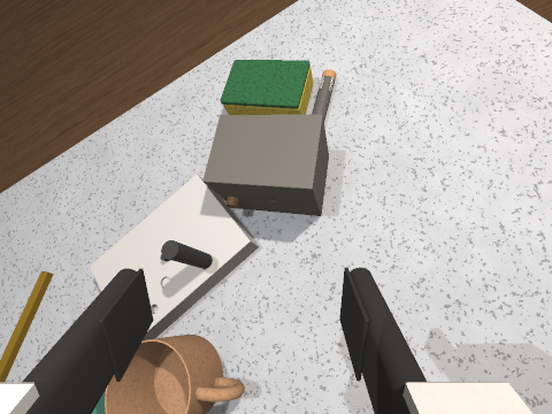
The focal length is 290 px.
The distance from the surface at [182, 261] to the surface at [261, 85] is 23.1 cm.
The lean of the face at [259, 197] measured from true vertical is 0 degrees.
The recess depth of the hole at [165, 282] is 0.3 cm.
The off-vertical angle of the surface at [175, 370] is 90 degrees.
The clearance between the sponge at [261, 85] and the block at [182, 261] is 9.7 cm.
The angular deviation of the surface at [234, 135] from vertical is 90 degrees.
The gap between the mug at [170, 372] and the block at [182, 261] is 1.5 cm.
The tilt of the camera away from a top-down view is 24 degrees.
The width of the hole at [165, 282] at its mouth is 1.2 cm.
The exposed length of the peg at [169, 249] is 6.6 cm.
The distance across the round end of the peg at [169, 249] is 1.7 cm.
